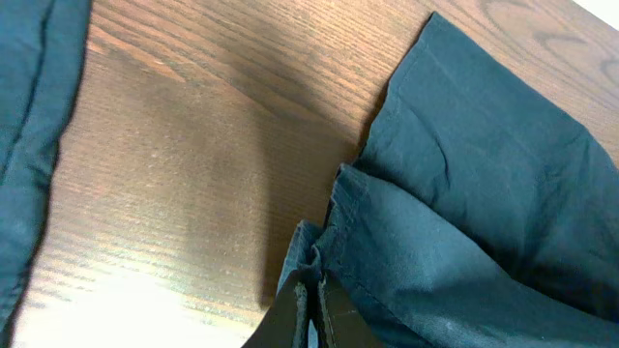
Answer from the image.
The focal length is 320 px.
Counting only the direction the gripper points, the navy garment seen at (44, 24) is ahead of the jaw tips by 0.171 metres.
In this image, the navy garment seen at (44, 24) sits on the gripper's left.
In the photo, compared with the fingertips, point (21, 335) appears lower.
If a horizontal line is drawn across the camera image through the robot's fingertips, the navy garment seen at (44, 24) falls above it.
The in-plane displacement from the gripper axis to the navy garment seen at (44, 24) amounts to 0.188 metres left and 0.071 metres up.
